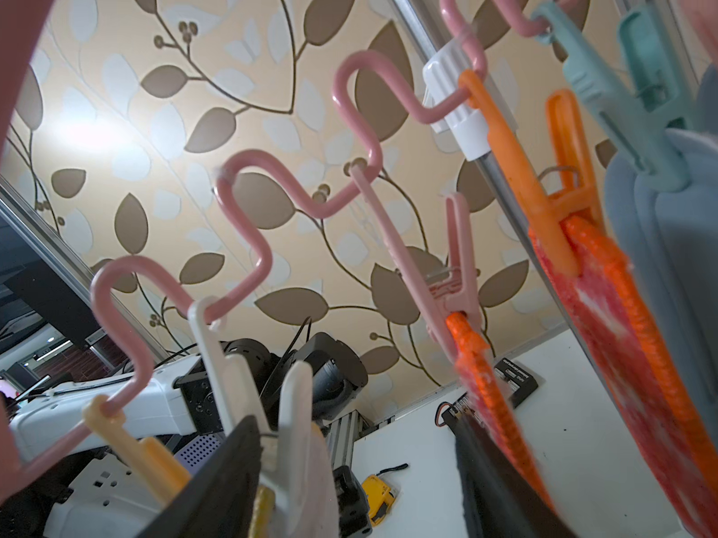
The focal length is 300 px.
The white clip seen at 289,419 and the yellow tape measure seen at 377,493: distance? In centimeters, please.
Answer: I get 46.1 centimeters.
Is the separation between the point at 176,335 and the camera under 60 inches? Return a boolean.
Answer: True
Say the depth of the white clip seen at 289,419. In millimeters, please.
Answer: 102 millimeters.
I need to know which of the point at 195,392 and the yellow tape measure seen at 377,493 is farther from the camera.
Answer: The yellow tape measure seen at 377,493, by depth.
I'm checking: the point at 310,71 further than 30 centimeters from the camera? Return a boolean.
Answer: True
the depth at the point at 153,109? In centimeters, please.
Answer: That's 52.2 centimeters.
